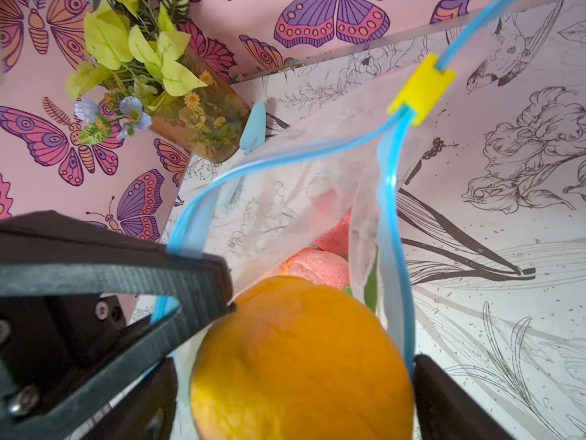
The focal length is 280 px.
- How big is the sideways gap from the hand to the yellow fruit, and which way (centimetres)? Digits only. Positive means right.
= 0.2
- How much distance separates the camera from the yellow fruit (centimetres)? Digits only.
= 7.6
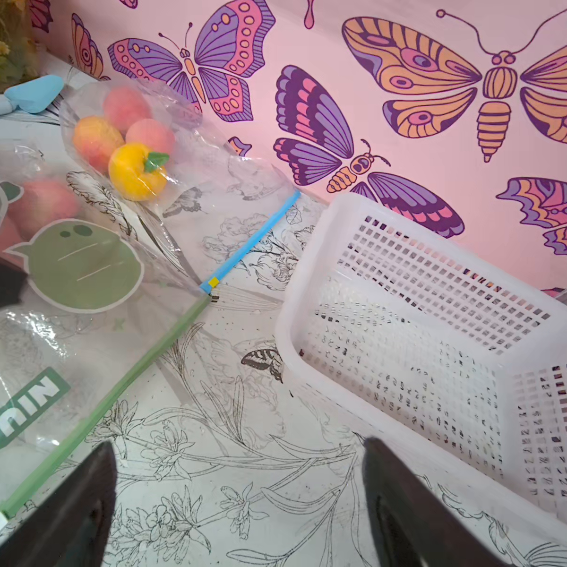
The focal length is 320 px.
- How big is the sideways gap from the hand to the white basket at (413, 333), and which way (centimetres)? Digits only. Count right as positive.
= 23.7
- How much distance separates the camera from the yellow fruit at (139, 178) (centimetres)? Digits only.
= 40.9
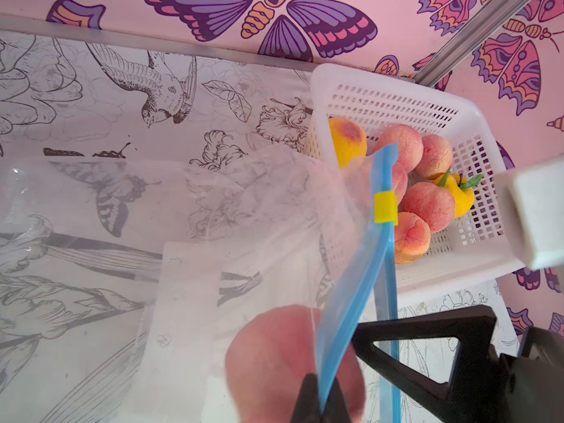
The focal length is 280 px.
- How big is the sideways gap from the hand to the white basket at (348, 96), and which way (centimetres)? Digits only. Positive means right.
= 3.1
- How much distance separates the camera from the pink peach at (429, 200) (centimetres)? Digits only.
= 40.8
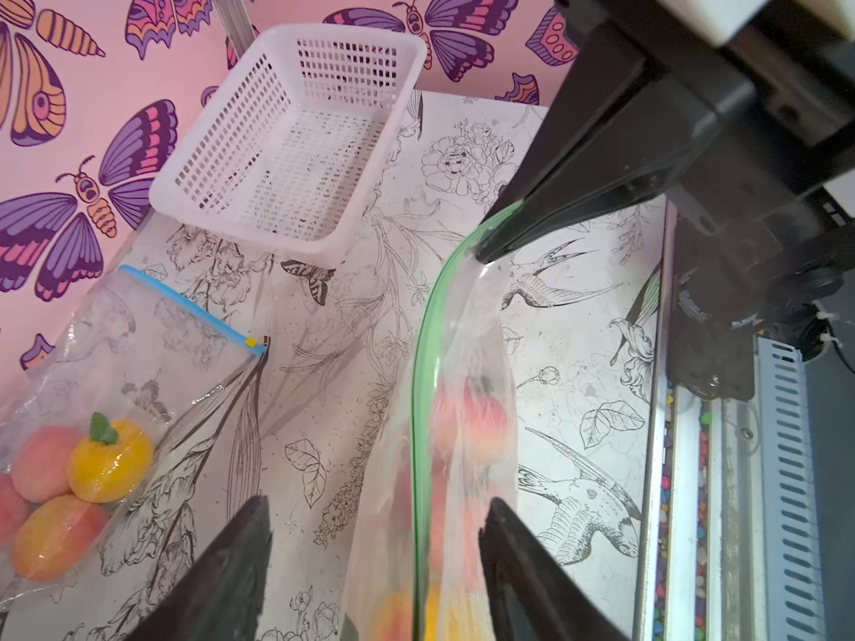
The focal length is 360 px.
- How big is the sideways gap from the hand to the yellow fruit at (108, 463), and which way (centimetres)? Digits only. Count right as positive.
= -26.2
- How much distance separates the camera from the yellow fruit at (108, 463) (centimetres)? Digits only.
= 35.0
